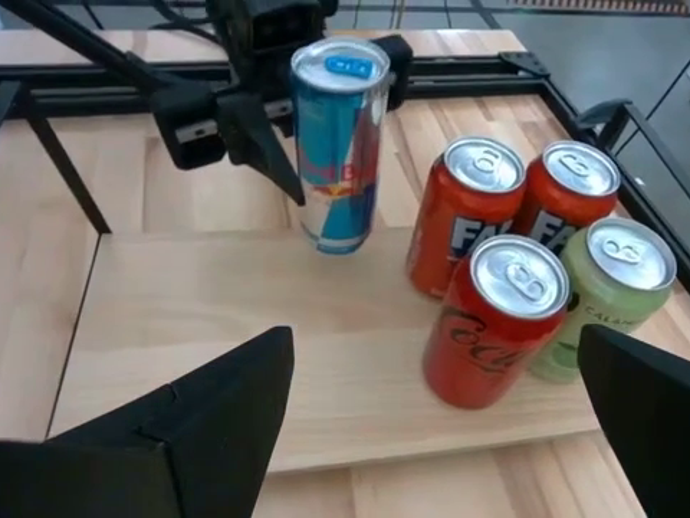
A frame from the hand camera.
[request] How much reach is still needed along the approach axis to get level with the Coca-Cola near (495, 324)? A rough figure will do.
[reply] approx. 12 centimetres
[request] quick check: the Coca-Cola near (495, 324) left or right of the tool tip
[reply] right
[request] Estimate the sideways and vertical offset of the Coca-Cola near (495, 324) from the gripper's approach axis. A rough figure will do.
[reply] right 4 centimetres; down 6 centimetres
